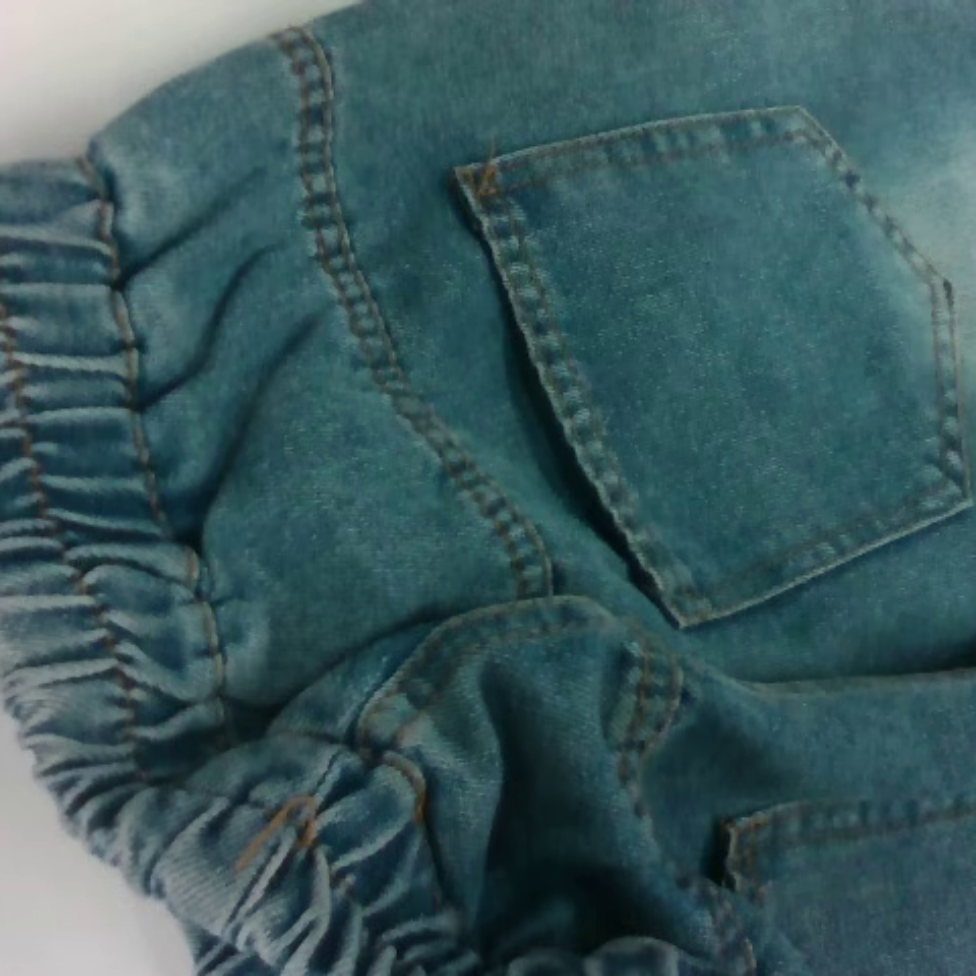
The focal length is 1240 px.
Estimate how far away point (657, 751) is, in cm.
24.9
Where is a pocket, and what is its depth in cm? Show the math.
Position in the image: (737, 326)
Endpoints: (656, 123), (841, 561)
Apparent size = sqrt((841 - 656)^2 + (561 - 123)^2) = 475 px
Actual size ≈ 11.7 cm
Depth = focal length * actual size / apparent size = 1240 * 11.7 / 475 = 30.5 cm
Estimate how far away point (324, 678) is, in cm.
22.6
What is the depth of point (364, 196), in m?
0.264
